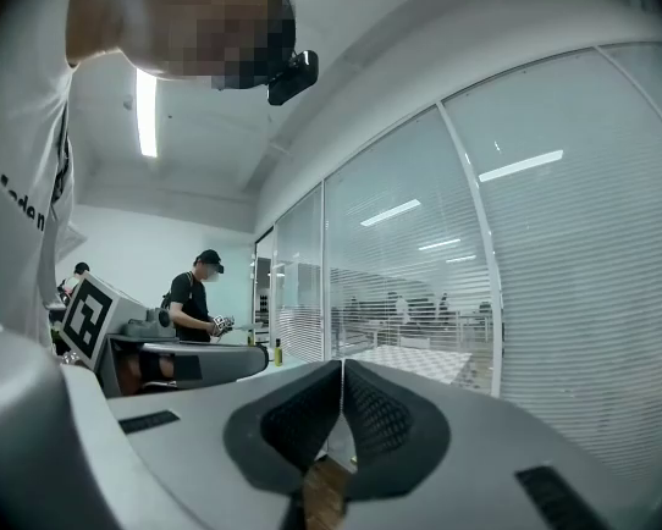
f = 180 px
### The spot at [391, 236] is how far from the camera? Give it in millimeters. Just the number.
968

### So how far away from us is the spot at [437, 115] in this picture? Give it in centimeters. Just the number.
78

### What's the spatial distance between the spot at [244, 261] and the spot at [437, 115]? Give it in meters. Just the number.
2.96

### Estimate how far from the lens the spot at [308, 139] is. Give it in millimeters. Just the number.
1915

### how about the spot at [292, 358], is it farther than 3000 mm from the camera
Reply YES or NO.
NO

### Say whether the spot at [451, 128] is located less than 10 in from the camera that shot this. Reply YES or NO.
NO

